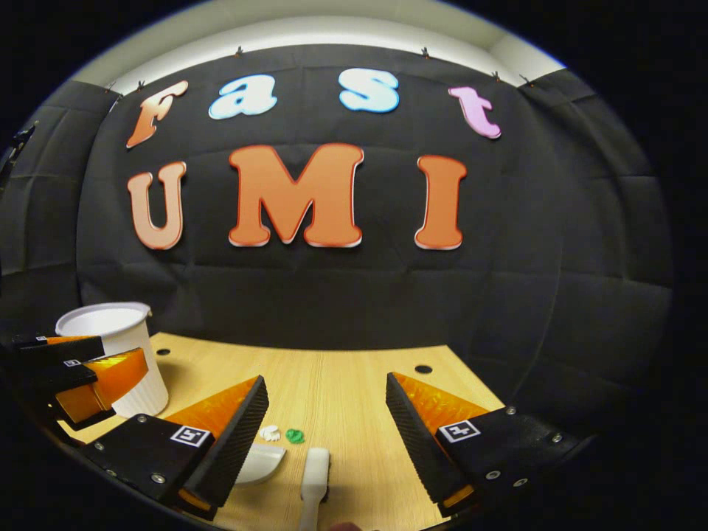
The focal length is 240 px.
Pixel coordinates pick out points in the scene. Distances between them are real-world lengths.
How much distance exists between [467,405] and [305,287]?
564mm

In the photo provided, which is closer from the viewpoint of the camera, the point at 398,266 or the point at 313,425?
the point at 313,425

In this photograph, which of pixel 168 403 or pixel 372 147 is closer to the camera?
pixel 168 403

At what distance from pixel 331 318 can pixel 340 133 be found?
0.570 metres

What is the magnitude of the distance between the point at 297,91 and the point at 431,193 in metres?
0.494

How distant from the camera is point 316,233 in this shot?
1.905ft

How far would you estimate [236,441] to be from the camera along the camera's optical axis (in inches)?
2.48

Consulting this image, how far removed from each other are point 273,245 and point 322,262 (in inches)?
5.38

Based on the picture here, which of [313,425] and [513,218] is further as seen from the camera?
[513,218]

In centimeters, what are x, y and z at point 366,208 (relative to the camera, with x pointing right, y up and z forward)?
(3.3, 16.3, 58.3)

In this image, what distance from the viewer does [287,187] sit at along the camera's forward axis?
546 mm

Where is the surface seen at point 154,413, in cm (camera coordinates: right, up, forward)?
(-37.7, -33.7, 24.6)

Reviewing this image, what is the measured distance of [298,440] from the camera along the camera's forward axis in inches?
11.18

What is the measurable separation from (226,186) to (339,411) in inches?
26.37

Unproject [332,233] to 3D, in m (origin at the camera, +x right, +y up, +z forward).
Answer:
(-0.053, 0.091, 0.582)

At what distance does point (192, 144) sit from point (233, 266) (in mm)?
451

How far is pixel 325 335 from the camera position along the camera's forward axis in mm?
658

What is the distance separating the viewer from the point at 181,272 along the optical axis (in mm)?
586

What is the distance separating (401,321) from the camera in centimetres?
66.2

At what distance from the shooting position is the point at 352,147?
0.533 meters

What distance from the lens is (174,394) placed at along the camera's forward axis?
1.110ft
